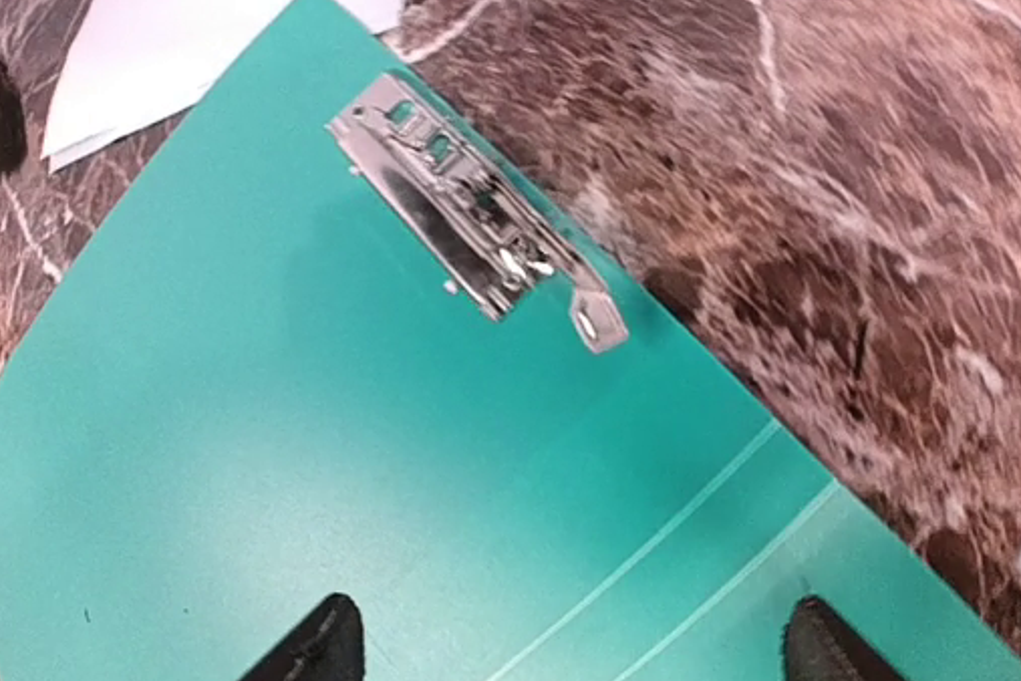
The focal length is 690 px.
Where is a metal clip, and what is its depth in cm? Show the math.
Pixel: (438, 182)
Endpoints: (444, 263), (518, 192)
Size in pixels = sqrt((518 - 444)^2 + (263 - 192)^2) = 103 px
True size: about 2.8 cm
Depth = focal length * true size / size in pixels = 690 * 2.8 / 103 = 18.8 cm
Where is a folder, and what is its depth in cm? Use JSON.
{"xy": [254, 416], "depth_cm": 19.6}
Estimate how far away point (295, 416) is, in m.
0.192
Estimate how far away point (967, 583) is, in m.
0.136
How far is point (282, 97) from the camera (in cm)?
23.3
